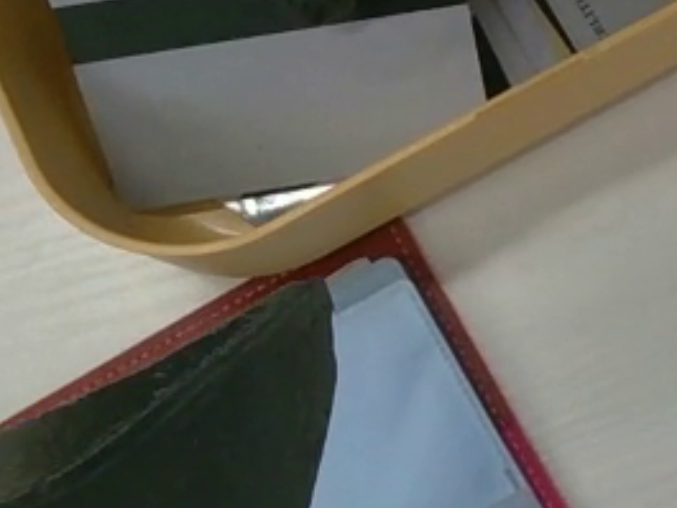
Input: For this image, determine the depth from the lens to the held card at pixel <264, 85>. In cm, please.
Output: 25.1
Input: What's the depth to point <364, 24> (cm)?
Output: 24.1
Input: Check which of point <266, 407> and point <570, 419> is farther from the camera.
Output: point <570, 419>
